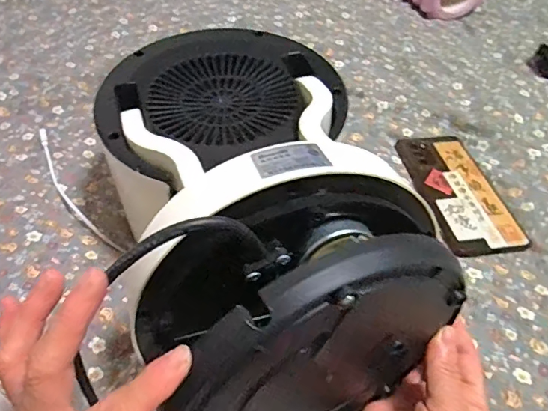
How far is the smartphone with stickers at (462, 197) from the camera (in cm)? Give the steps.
Opposite edges: (415, 138), (496, 253)
Physical size ≈ 14.9 cm
Size in pixels = √((496 - 415)² + (253 - 138)²) = 141 px
Focal length ≈ 470 px
Distance from the camera = focal length × physical size / size in pixels = 470 × 14.9 / 141 = 49.7 cm
